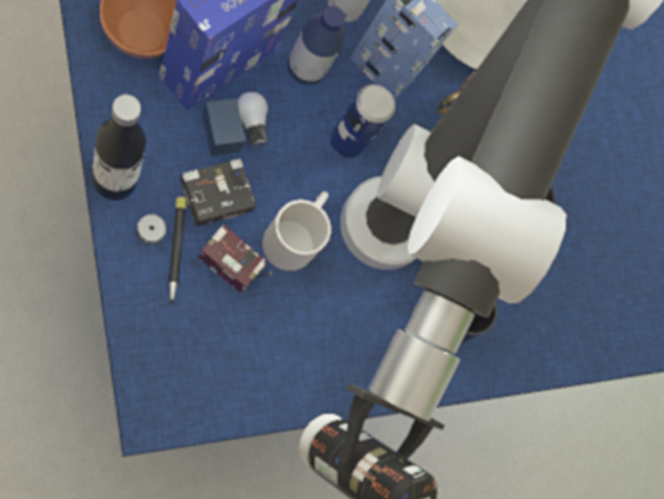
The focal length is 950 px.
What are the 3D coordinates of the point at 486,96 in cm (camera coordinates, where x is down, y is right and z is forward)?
(-16.2, 16.3, 103.3)

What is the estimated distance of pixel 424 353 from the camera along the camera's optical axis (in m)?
0.846

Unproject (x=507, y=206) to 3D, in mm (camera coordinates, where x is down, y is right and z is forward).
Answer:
(-37, 152, 841)

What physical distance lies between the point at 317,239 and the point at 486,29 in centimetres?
45.7

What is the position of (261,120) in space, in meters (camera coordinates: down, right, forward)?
(-0.177, -0.097, 1.314)

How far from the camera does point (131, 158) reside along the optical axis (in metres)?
1.132

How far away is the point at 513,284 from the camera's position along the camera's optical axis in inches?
33.60

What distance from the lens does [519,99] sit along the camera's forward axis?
87.1 cm

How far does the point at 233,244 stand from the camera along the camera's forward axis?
4.097ft

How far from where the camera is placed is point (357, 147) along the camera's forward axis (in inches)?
52.47

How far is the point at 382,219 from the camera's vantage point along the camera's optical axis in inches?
49.73

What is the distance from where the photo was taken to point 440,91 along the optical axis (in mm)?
1446

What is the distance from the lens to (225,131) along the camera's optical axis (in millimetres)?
1287
